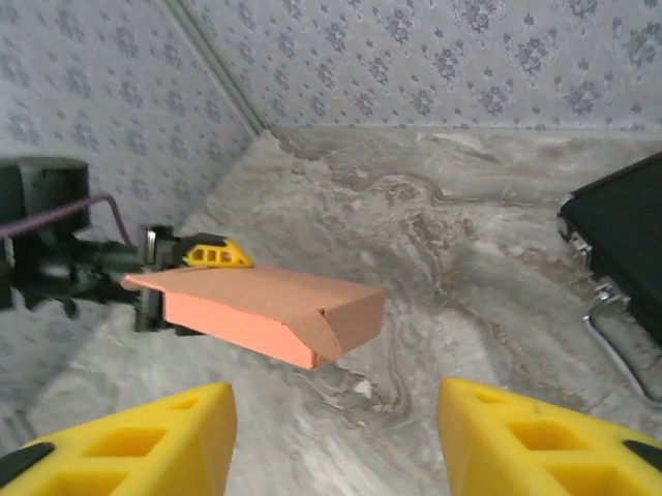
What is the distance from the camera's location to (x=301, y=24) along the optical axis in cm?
65.9

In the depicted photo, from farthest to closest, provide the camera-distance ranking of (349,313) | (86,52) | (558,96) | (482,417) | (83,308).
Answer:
(83,308) → (86,52) → (558,96) → (349,313) → (482,417)

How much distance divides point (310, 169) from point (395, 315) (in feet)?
1.19

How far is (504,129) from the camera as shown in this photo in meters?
0.59

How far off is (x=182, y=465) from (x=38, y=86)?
77.1 centimetres

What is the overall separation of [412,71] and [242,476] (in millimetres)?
598

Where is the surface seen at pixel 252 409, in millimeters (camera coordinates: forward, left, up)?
(486, 96, -195)

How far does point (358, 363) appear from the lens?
46.5 cm

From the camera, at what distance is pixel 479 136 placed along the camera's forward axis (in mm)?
603

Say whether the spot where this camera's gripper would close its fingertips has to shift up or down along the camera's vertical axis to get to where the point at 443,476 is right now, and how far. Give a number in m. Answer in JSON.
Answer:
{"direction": "down", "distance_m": 0.170}

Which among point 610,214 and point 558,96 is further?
point 558,96

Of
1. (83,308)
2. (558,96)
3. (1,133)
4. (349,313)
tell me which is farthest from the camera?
(83,308)

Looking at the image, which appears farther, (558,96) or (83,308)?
(83,308)

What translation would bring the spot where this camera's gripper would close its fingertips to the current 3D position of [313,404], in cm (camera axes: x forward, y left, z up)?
(36.3, 2.2, -14.2)

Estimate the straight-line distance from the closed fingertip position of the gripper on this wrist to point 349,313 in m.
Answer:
0.19

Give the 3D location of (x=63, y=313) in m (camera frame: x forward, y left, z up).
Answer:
(0.715, 0.480, -0.117)

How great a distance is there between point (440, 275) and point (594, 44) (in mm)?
321

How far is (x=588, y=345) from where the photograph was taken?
373 mm

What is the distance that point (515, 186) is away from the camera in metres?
0.52

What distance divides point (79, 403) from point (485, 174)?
70.3 cm

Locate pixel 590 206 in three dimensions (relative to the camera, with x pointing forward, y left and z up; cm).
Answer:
(38.5, -24.8, 4.1)

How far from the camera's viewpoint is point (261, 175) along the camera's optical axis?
0.80 meters

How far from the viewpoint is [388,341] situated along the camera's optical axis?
1.525 feet

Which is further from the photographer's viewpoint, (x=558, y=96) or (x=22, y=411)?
(x=22, y=411)

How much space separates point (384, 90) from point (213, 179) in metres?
0.43

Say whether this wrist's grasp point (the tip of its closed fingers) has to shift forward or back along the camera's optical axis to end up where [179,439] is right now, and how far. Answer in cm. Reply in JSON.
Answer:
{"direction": "back", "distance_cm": 2.8}

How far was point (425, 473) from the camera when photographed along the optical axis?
14.47 inches
